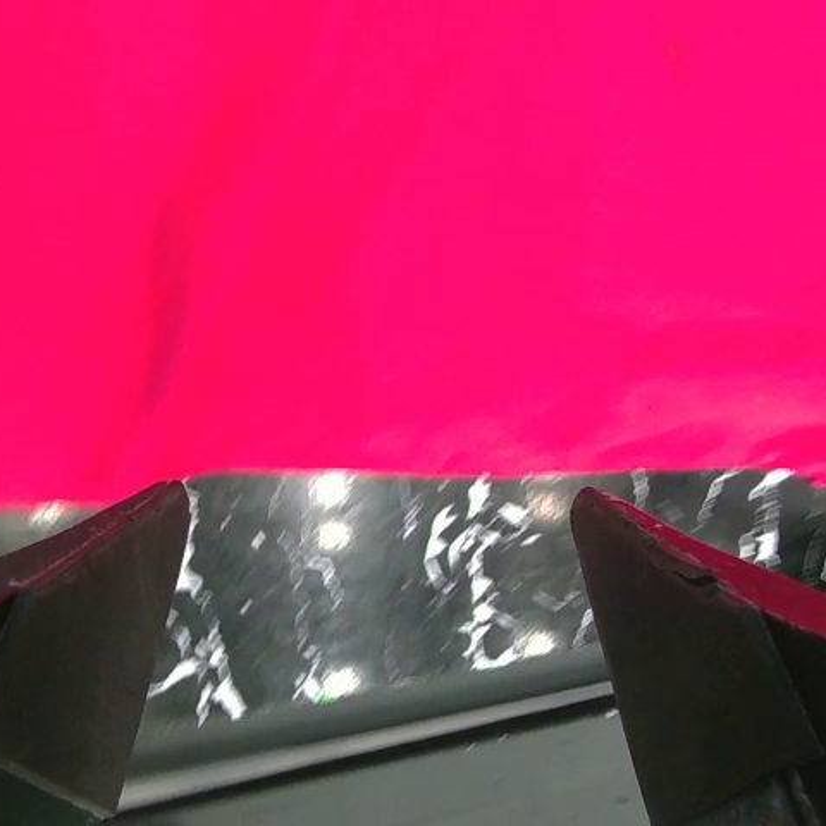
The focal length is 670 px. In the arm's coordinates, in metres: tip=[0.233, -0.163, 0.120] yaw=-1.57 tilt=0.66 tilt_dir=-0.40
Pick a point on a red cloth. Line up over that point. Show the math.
Red cloth: pixel (415, 236)
Where the gripper would land: (299, 395)
Gap right in the picture ≈ 0.043 m
Gap up in the picture ≈ 0.057 m
Picture right, in the arm's axes = (cos(yaw), sin(yaw)) = (cos(-1.57), sin(-1.57)) = (0.001, -1.000)
Picture up, in the arm's axes = (-sin(yaw), cos(yaw)) = (1.000, 0.001)
Move = gap right × picture right + gap up × picture up = 0.043 × (0.001, -1.000) + 0.057 × (1.000, 0.001) = (0.057, -0.043) m
Goal = tip + move = (0.233, -0.163) + (0.057, -0.043) = (0.290, -0.206) m
Distance to move = √(0.057² + (-0.043)²) = 0.071 m
Lined up before the move (within 0.02 m)? 0.071 ≥ 0.02, so no
